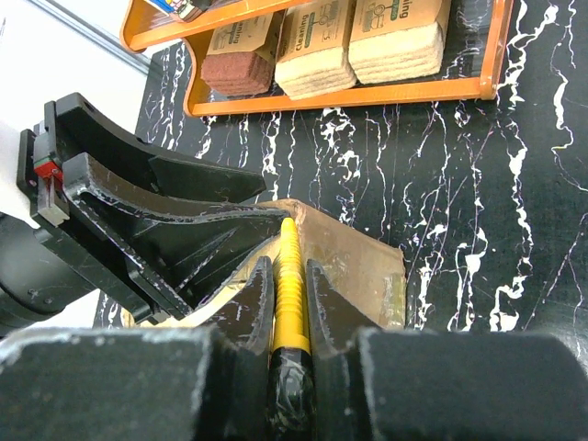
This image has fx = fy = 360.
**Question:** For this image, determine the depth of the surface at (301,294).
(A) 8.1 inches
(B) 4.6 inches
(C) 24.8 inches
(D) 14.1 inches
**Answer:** B

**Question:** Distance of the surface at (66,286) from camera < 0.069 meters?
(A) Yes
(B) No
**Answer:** B

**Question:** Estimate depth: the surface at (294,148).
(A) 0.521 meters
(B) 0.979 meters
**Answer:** A

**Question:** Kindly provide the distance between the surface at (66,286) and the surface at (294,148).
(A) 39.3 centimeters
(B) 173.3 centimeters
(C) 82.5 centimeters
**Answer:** A

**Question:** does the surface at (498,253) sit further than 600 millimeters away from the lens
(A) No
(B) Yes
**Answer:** A

